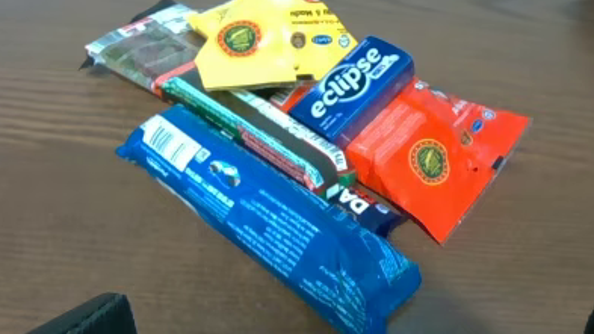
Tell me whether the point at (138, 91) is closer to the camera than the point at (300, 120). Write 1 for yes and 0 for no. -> 0
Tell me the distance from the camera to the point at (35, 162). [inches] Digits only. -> 12.6
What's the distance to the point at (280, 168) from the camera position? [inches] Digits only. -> 10.9
